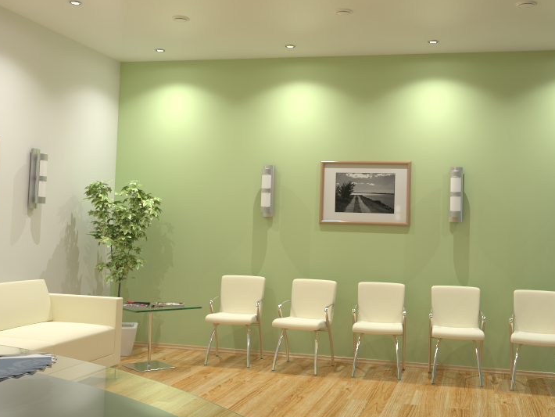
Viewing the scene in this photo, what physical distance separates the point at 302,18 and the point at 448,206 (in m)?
2.52

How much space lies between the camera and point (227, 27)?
6726mm

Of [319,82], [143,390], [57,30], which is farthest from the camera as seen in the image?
[319,82]

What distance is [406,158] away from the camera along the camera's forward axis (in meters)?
7.40

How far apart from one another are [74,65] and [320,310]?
3694 millimetres

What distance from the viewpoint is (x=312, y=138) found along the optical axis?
7708 millimetres

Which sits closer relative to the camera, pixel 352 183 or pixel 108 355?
pixel 108 355

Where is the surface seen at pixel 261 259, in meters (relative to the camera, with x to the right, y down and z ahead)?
(-0.18, 0.57, 7.83)

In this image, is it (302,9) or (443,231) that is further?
(443,231)

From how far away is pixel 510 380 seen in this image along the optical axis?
675 centimetres

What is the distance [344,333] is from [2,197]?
12.1 ft

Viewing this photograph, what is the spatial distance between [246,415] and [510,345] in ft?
9.27

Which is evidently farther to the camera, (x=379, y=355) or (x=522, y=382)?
(x=379, y=355)

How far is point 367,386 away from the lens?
640 centimetres

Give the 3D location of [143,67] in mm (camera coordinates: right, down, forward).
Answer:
(-1597, -1682, 8324)

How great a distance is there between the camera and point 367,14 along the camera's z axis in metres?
6.09

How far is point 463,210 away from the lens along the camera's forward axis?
7.21 meters

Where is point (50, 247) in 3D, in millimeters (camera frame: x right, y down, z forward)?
(-2303, 394, 7205)

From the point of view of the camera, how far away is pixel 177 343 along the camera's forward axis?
8.09 meters

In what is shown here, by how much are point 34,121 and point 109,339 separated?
2274 millimetres

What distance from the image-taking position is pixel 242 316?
23.6ft

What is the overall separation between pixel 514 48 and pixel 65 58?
468 cm

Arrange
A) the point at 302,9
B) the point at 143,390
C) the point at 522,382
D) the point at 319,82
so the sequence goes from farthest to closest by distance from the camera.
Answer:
the point at 319,82
the point at 522,382
the point at 302,9
the point at 143,390
